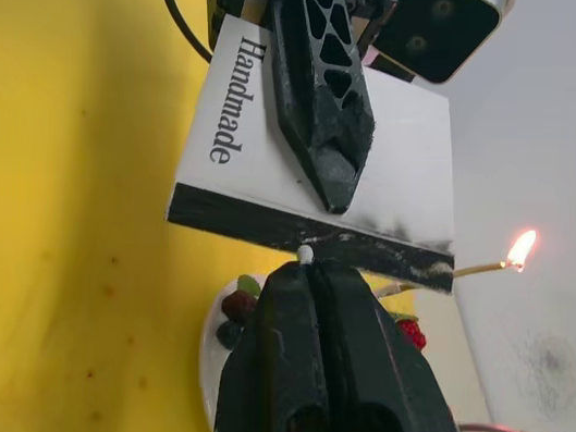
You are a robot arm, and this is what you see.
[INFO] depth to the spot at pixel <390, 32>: 17.4 centimeters
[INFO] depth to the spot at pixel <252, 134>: 11.7 centimeters
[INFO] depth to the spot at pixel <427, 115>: 14.2 centimeters
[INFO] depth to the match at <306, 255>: 10.5 centimeters
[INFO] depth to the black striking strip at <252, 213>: 10.7 centimeters
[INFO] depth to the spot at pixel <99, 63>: 23.5 centimeters
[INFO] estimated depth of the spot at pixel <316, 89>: 11.7 centimeters
